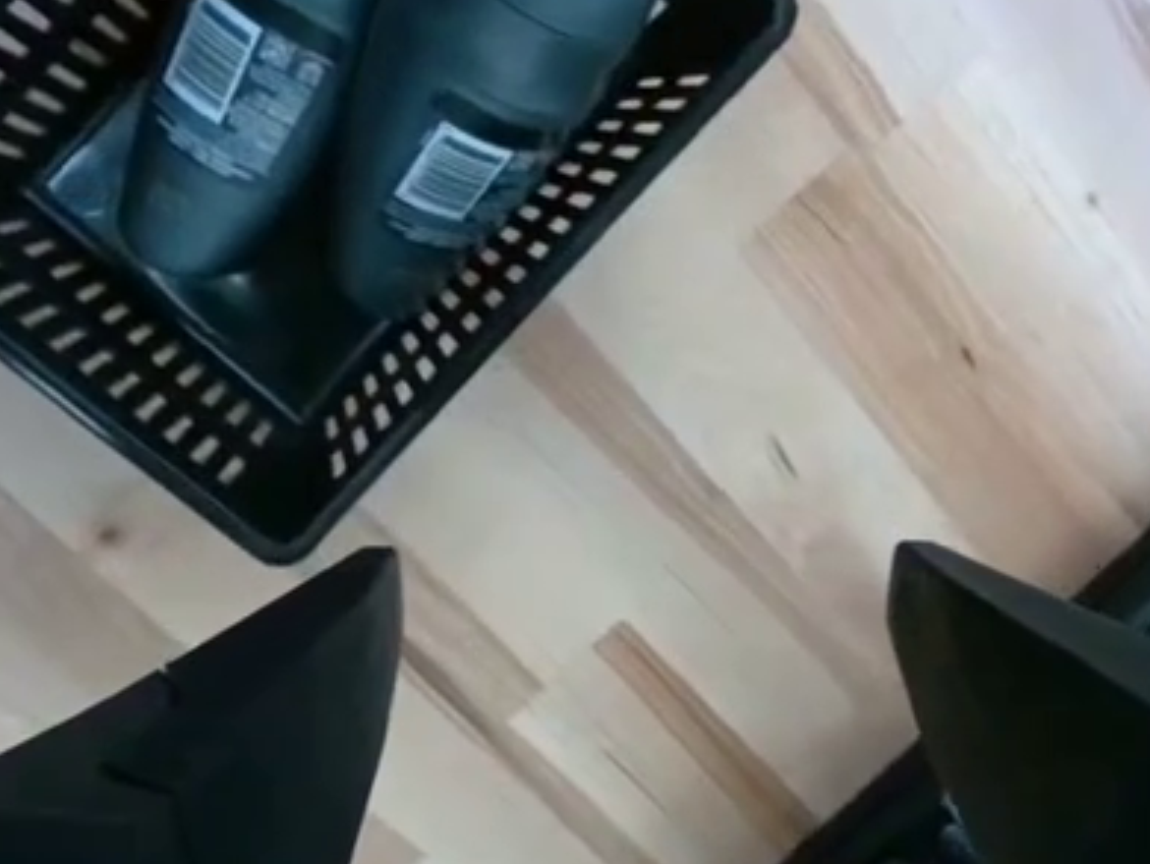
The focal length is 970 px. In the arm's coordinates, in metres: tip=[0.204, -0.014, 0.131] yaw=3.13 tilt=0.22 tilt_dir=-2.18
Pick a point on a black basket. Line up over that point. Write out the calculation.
Black basket: at (33, 39)
Spot straight below the gripper: (548, 405)
Gap right in the image ≈ -0.102 m
Gap up in the image ≈ 0.080 m
Image right, in the arm's axes = (cos(yaw), sin(yaw)) = (cos(3.13), sin(3.13)) = (-1.000, 0.012)
Image up, in the arm's axes = (-sin(yaw), cos(yaw)) = (-0.012, -1.000)
Move = gap right × image right + gap up × image up = -0.102 × (-1.000, 0.012) + 0.080 × (-0.012, -1.000) = (0.101, -0.081) m
New position = tip + move = (0.204, -0.014) + (0.101, -0.081) = (0.305, -0.095) m
Length of the move = √(0.101² + (-0.081)²) = 0.129 m
Lined up already (within 0.02 m)? 0.129 ≥ 0.02, so no
